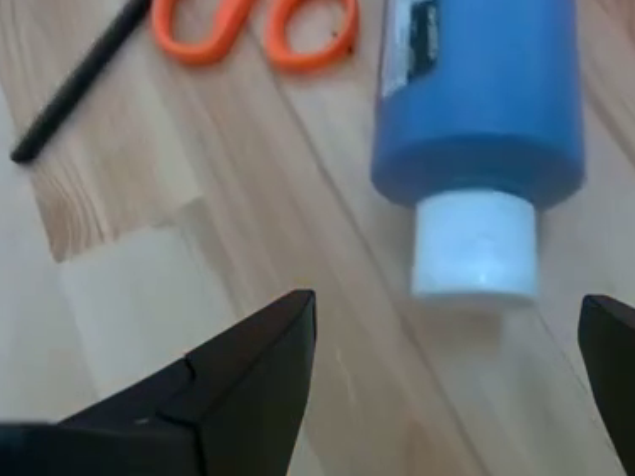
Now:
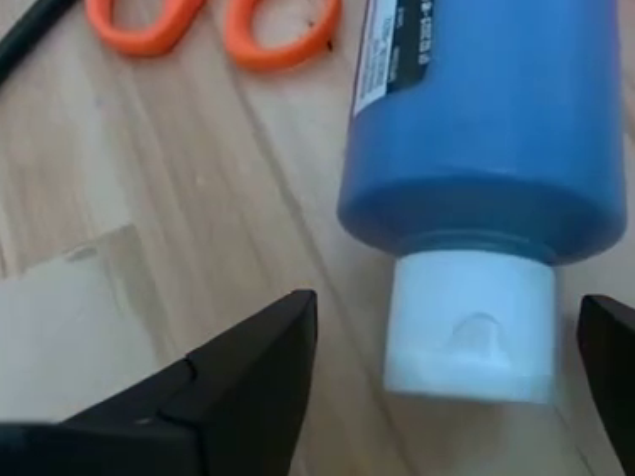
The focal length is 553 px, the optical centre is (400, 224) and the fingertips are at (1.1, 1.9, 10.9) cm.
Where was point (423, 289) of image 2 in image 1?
[438, 222]
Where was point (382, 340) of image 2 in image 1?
[409, 264]
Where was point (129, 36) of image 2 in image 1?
[187, 49]
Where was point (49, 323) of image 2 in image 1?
[142, 277]
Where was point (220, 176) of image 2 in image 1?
[268, 157]
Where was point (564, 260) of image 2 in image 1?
[544, 202]
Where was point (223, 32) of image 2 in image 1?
[263, 43]
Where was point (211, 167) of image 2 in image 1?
[261, 151]
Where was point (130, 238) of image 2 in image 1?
[201, 209]
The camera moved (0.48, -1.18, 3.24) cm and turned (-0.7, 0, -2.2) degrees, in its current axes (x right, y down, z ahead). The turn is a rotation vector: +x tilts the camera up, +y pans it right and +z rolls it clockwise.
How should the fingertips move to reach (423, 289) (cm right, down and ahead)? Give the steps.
Match in image 1: (438, 222)
Lens distortion: small
Corrected for the turn = (438, 222) rotated by (0.7, 0, 2.2) degrees = (438, 217)
Parallax in y = 217 - 289 = -72 px
Pixels from centre = 217 - 224 = -7 px
Depth = (focal length * move down - pixels from centre * move ahead) / parallax = (553 * (-1.18) - (-7) * 3.24) / (-72) = (-652.54 - (-22.68)) / (-72) = -629.86 / (-72) = 8.7 cm
Right of the camera = (x - centre x) * depth / focal length = (423 - 400) * 8.7 / 553 = 0.4 cm
Down from the camera = (y - centre y) * depth / focal length = (289 - 224) * 8.7 / 553 = 1.0 cm
From the fingertips = (right, down, depth) - fingertips = (0.4, 1.0, 8.7) - (1.1, 1.9, 10.9) = (-0.7, -0.9, -2.2) cm
Between the fingers? maybe
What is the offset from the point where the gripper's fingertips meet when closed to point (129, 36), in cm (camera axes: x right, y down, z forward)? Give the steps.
Match in image 1: (187, 49)
Lens distortion: small
Corrected for the turn = (187, 49) rotated by (0.7, 0, 2.2) degrees = (193, 33)
Parallax in x = 193 - 129 = 64 px
Pixels from centre = 193 - 400 = -207 px
Depth = (focal length * move right - pixels from centre * move ahead) / parallax = (553 * 0.48 - (-207) * 3.24) / 64 = (265.44 - (-670.68)) / 64 = 936.12 / 64 = 14.6 cm
Right of the camera = (x - centre x) * depth / focal length = (129 - 400) * 14.6 / 553 = -7.2 cm
Down from the camera = (y - centre y) * depth / focal length = (36 - 224) * 14.6 / 553 = -5.0 cm
From the fingertips = (right, down, depth) - fingertips = (-7.2, -5.0, 14.6) - (1.1, 1.9, 10.9) = (-8.3, -6.9, 3.7) cm
Between the fingers? no
